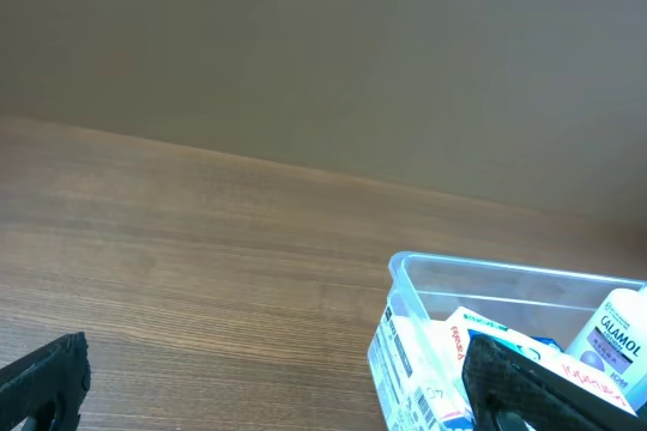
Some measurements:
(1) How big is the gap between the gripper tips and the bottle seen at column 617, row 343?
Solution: 325 millimeters
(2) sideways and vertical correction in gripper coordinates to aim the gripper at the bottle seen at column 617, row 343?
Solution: right 254 millimeters and down 140 millimeters
